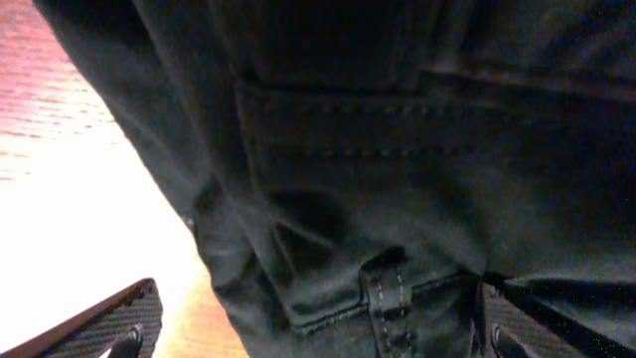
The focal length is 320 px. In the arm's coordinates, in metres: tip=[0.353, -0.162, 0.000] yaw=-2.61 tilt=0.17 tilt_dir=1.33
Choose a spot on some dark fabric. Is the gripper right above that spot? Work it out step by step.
Dark fabric: at (388, 137)
Where the gripper would land: (316, 294)
Offset right in the picture ≈ 0.015 m
Offset up in the picture ≈ 0.049 m
Picture right, in the arm's axes = (cos(yaw), sin(yaw)) = (cos(-2.61), sin(-2.61)) = (-0.862, -0.507)
Picture up, in the arm's axes = (-sin(yaw), cos(yaw)) = (0.507, -0.862)
Move = offset right × picture right + offset up × picture up = 0.015 × (-0.862, -0.507) + 0.049 × (0.507, -0.862) = (0.012, -0.050) m
Goal = tip + move = (0.353, -0.162) + (0.012, -0.050) = (0.365, -0.212) m
Distance to move = √(0.012² + (-0.050)²) = 0.051 m
Lined up (within 0.02 m)? 0.051 ≥ 0.02, so no
